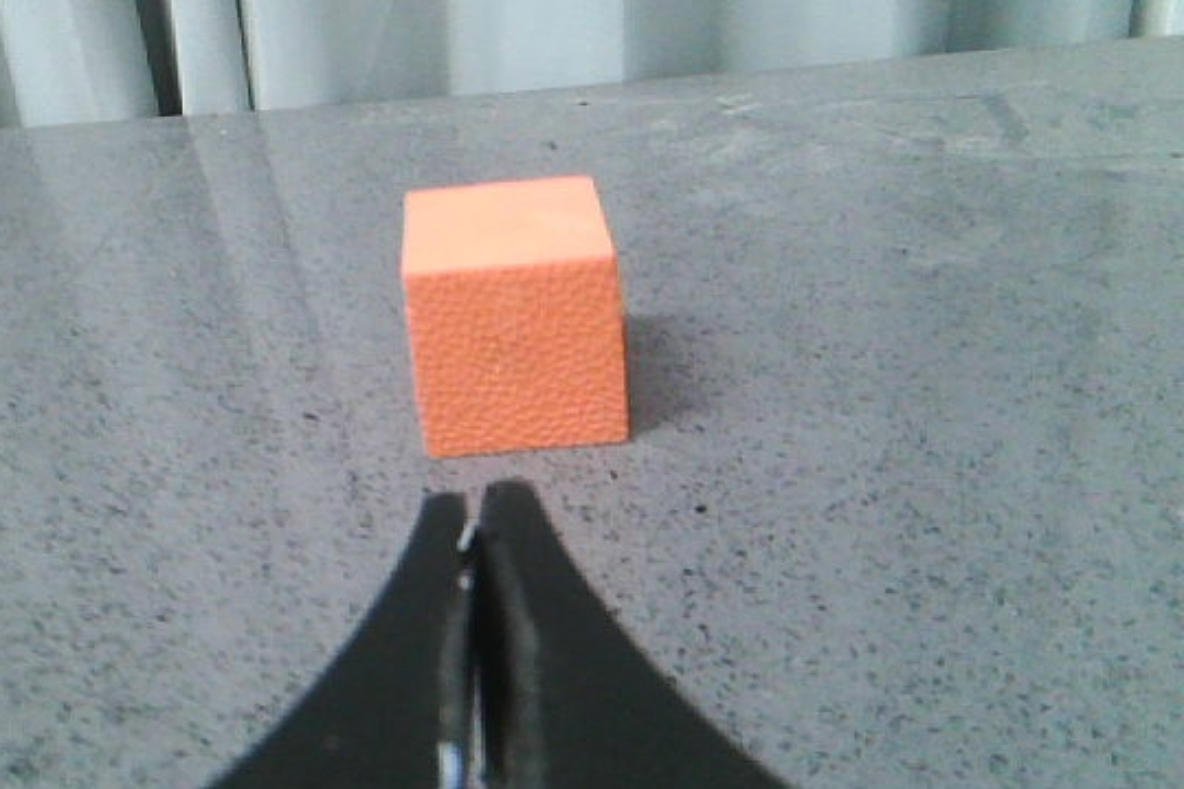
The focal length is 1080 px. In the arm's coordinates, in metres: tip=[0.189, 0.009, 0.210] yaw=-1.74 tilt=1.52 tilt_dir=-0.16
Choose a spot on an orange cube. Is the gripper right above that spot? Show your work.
Orange cube: at (515, 315)
Where the gripper would land: below the image
Gap right in the image ≈ 0.001 m
Gap up in the image ≈ 0.173 m
Image right, in the arm's axes = (cos(yaw), sin(yaw)) = (cos(-1.74), sin(-1.74)) = (-0.168, -0.986)
Image up, in the arm's axes = (-sin(yaw), cos(yaw)) = (0.986, -0.168)
Move = gap right · image right + gap up · image up = 0.001 · (-0.168, -0.986) + 0.173 · (0.986, -0.168) = (0.170, -0.030) m
Target = tip + move = (0.189, 0.009) + (0.170, -0.030) = (0.359, -0.021) m
Distance to move = √(0.170² + (-0.030)²) = 0.173 m
Lined up (within 0.02 m)? 0.173 ≥ 0.02, so no
